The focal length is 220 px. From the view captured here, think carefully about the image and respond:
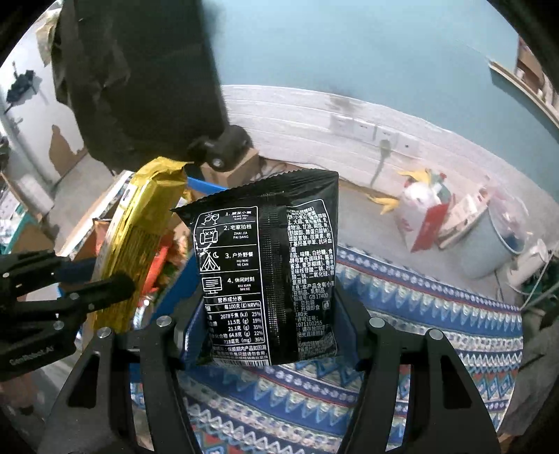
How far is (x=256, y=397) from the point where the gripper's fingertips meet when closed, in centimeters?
22.0

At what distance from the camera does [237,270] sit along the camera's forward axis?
0.095 meters

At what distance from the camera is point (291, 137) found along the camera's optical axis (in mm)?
868

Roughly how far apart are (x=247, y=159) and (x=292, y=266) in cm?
91.5

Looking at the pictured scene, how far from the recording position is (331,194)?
0.108 meters

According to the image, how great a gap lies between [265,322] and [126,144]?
772 mm

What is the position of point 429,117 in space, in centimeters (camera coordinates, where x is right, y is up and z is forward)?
(52.2, 35.5, 49.5)

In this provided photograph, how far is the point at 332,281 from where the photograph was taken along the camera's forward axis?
0.097 meters

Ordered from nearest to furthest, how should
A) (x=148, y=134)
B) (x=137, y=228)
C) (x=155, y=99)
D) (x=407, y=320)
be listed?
1. (x=137, y=228)
2. (x=407, y=320)
3. (x=155, y=99)
4. (x=148, y=134)

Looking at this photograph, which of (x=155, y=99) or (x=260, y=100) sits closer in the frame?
(x=155, y=99)

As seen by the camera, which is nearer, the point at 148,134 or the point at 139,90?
the point at 139,90

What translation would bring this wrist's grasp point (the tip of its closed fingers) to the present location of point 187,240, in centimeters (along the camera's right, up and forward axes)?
(-13.2, 1.3, 19.5)

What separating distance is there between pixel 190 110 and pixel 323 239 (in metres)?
0.863

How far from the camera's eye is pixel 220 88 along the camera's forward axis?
0.809m

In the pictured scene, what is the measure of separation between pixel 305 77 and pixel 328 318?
784mm

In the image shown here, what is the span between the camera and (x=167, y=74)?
1.830 ft

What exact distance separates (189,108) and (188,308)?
0.865 m

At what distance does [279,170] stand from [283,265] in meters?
0.964

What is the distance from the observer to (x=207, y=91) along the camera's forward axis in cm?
75.1

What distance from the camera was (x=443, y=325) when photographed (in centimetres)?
23.9

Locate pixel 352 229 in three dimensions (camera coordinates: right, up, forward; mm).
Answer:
(319, -16, 799)

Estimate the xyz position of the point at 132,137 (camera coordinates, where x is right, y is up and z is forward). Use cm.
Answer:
(-47.0, 30.1, 58.2)

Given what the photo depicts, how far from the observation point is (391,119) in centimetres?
58.7

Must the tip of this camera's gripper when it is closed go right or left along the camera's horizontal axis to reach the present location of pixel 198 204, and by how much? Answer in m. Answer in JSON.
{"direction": "left", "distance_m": 0.037}

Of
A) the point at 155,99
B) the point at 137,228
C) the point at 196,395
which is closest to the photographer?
the point at 137,228

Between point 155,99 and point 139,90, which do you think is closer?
point 139,90

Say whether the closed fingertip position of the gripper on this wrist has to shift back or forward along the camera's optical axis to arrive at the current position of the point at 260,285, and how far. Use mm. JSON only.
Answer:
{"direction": "back", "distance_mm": 35}
